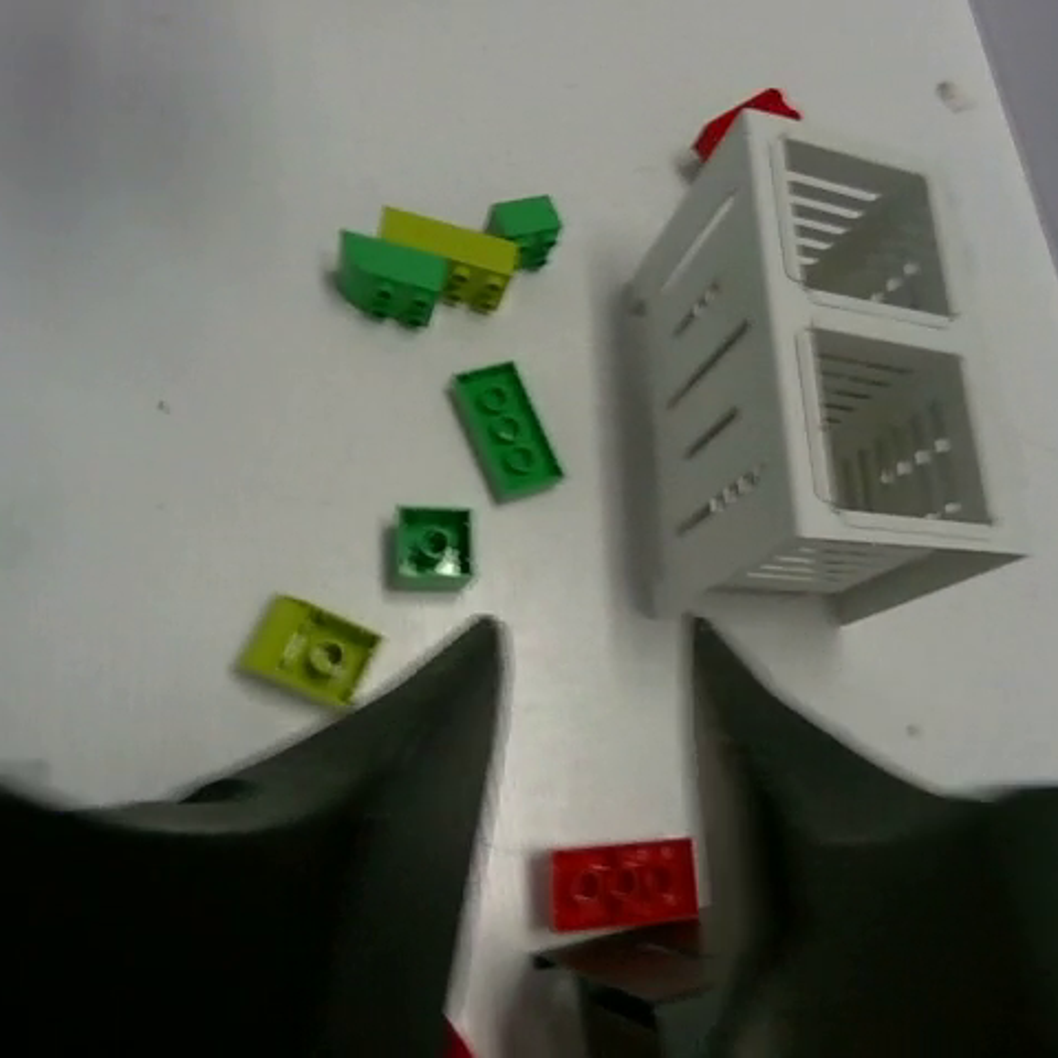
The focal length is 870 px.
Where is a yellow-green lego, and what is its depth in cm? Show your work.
Pixel: (307, 651)
Endpoints: (255, 628), (360, 675)
Span in pixels = sqrt((360 - 255)^2 + (675 - 628)^2) = 115 px
Physical span ≈ 4.4 cm
Distance from the camera = focal length * physical span / span in pixels = 870 * 4.4 / 115 = 33.3 cm
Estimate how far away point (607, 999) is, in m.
0.30
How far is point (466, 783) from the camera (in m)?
0.12
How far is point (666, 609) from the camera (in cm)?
40.2
